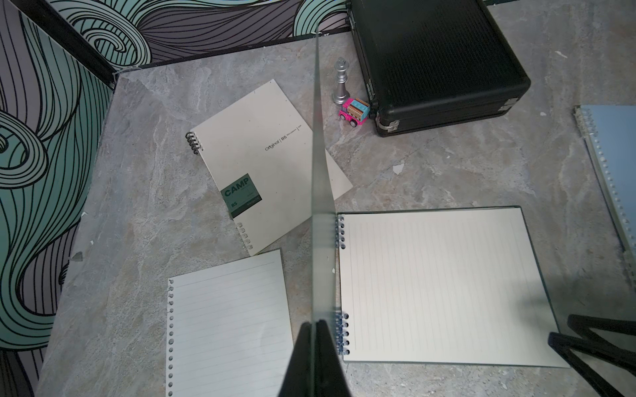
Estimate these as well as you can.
Q: between pixel (397,45) and pixel (67,236) which is further from camera
A: Pixel (67,236).
Q: between pixel (405,24) and pixel (220,94) which is further from camera
A: Pixel (220,94).
Q: between pixel (417,144) and pixel (277,88) which is further from camera
A: Pixel (277,88).
Q: Depth to pixel (199,306), please. Report lengths in cm.
A: 32 cm.
Q: How far from pixel (199,306) is pixel (277,88), in cm?
A: 38 cm.
